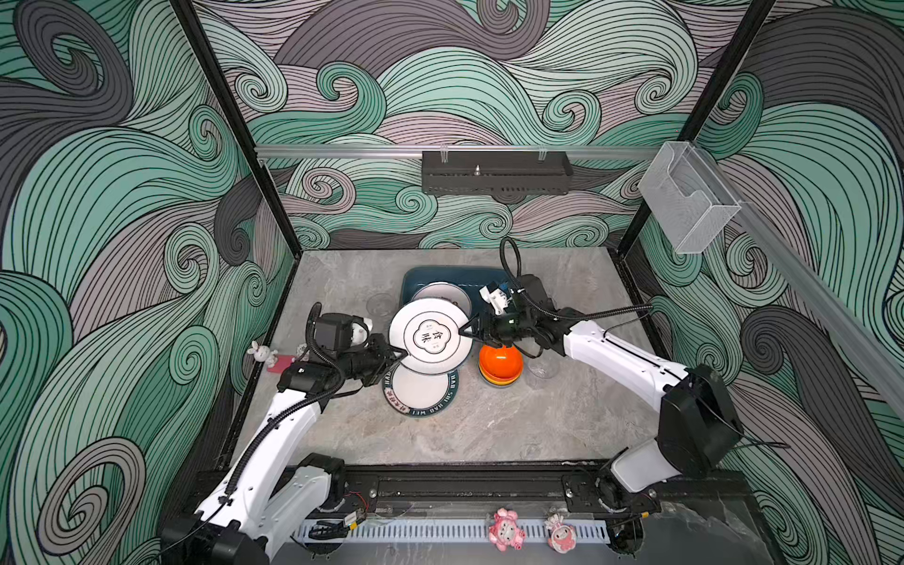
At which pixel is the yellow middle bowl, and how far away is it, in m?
(496, 382), 0.862 m
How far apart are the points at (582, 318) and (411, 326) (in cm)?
38.9
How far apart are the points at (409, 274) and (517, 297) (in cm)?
48.0
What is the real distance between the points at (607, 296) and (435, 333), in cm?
64.5
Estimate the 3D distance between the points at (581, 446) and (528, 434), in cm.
12.4
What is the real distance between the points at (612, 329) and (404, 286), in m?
0.63
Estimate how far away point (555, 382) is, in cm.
91.8
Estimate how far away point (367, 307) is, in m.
0.98
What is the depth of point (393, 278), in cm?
116.7
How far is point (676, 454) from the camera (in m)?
0.46
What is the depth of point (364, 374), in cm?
67.1
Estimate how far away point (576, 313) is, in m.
0.63
